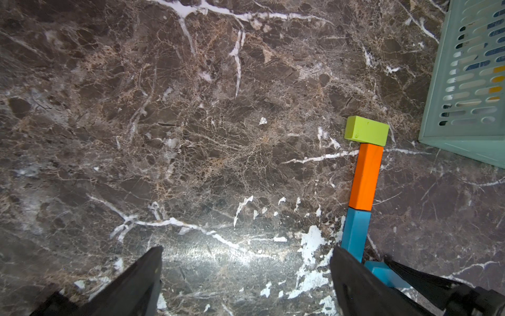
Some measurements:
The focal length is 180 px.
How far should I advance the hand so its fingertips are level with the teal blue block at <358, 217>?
Looks like 0.129 m.
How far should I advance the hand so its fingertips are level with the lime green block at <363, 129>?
Looks like 0.174 m.
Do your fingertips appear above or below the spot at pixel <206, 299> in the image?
The fingertips appear above the spot at pixel <206, 299> in the image.
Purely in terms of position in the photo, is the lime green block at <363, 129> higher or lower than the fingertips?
The lime green block at <363, 129> is higher in the photo.
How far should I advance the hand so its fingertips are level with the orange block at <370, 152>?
Looks like 0.166 m.
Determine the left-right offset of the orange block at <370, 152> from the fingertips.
0.177 m to the right or so.
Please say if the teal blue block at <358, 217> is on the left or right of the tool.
The answer is right.
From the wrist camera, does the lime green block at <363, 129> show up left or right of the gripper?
Should be right.
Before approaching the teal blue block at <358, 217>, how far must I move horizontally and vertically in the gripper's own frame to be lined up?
Shift 0.162 m to the right and 0.100 m down.
